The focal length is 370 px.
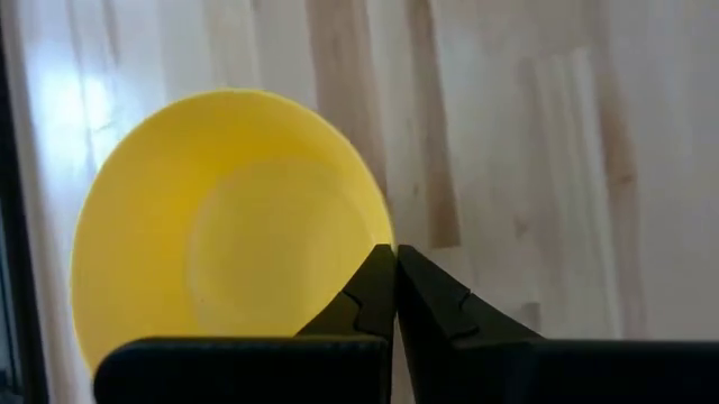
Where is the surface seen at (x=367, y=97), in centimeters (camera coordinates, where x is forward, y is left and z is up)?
(25.7, -0.4, 7.8)

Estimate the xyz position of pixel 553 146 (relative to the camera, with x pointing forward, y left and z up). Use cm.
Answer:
(22.5, -11.9, 3.8)

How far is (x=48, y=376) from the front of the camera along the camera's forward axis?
34.8 centimetres

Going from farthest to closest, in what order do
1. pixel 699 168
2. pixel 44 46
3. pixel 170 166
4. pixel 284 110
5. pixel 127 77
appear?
1. pixel 44 46
2. pixel 127 77
3. pixel 699 168
4. pixel 170 166
5. pixel 284 110

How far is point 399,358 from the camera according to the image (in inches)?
10.02

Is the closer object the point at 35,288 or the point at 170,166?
the point at 170,166

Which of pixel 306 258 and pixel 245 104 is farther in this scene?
pixel 306 258

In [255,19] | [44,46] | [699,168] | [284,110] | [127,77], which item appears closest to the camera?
[284,110]

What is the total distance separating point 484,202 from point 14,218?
0.436 metres

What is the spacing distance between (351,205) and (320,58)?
16.4 centimetres

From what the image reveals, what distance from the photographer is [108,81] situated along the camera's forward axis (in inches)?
12.66

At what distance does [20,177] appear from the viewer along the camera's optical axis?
35.4 cm

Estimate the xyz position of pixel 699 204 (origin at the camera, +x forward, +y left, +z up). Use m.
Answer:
(0.205, -0.192, 0.001)

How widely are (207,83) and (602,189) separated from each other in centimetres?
29.5

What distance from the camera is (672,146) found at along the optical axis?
20.8 cm

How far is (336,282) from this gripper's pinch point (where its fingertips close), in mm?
44

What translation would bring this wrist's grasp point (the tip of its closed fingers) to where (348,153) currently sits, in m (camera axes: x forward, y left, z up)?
(0.006, 0.014, 0.036)

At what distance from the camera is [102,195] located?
134 millimetres

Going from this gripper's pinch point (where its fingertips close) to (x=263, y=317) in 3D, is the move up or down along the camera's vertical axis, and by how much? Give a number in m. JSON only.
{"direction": "down", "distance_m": 0.027}

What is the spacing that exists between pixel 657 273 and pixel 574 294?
0.152 feet

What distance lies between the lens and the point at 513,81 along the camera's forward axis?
231 mm

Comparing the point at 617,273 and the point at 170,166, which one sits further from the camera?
the point at 617,273

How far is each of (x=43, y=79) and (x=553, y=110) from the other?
44.3 centimetres

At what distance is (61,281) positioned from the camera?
0.342 metres

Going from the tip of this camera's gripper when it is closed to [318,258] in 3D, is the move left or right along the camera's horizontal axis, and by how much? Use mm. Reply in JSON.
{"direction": "left", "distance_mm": 28}

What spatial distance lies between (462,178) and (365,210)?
0.401 feet

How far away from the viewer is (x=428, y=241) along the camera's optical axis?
248mm
